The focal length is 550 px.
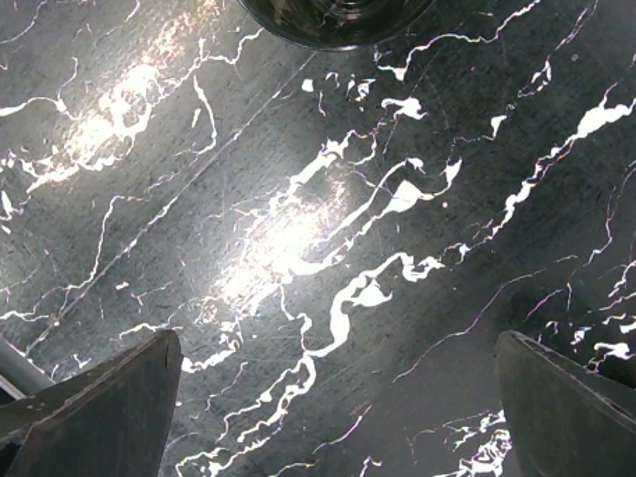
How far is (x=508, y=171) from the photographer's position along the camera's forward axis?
29.6cm

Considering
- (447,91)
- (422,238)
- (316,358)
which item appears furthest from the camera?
(316,358)

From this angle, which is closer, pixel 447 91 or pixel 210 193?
pixel 447 91

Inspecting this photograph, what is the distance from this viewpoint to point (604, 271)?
0.304 meters

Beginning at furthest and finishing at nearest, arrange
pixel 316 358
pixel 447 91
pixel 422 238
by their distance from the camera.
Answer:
pixel 316 358 > pixel 422 238 > pixel 447 91

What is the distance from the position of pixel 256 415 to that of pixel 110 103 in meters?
0.210

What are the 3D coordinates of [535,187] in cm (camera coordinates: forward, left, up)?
(29.6, -12.0, 2.8)

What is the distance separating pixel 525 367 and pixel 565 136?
0.204 metres

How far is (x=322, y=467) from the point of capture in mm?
359

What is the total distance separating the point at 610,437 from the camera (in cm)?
8.3

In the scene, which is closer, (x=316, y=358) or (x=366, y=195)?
(x=366, y=195)

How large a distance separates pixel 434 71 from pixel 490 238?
0.317 feet

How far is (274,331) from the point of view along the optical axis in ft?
1.106

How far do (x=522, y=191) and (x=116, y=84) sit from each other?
9.14 inches

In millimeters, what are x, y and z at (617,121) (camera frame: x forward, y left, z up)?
(283, -158, 62)

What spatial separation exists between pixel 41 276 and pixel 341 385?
0.659 ft

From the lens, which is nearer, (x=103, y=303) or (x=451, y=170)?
(x=451, y=170)

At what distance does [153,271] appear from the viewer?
0.337 m

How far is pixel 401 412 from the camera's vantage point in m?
0.341

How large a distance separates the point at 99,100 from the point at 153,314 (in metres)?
0.130

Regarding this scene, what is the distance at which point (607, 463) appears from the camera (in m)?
0.083

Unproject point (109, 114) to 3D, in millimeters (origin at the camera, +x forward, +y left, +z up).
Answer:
(315, 117, 69)

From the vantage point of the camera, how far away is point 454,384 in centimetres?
33.2
